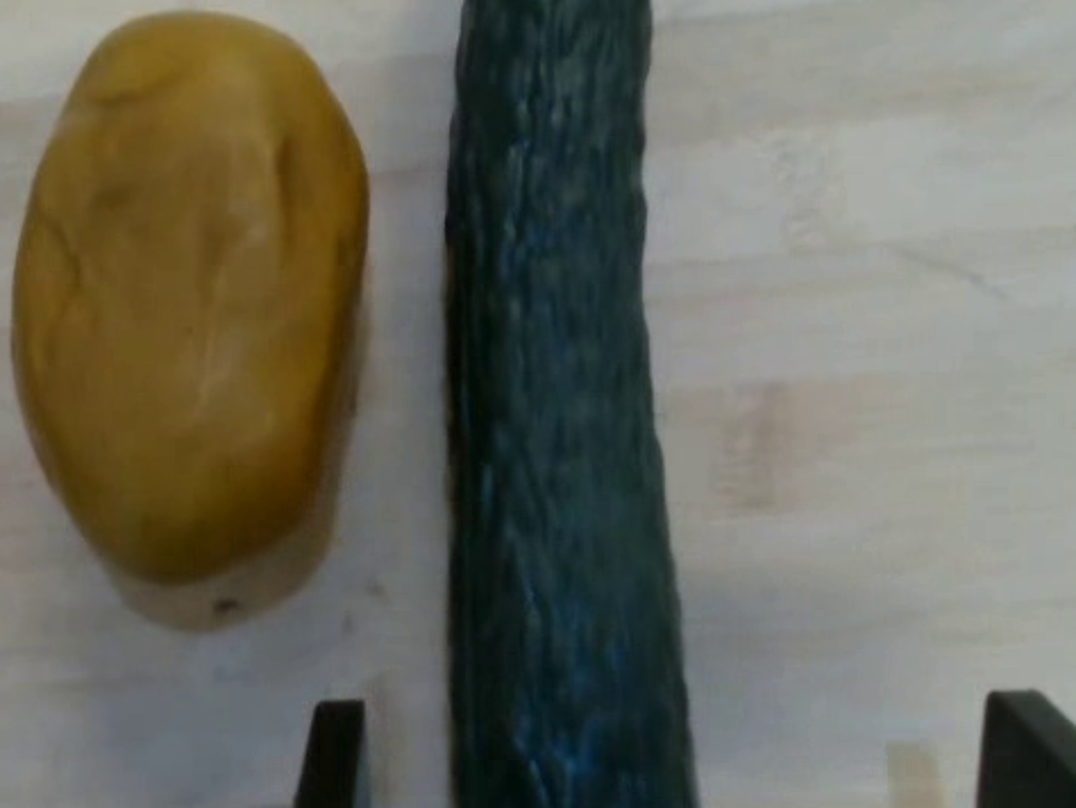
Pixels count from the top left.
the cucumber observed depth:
210 mm.
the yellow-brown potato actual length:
90 mm.
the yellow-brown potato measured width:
53 mm.
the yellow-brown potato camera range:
204 mm.
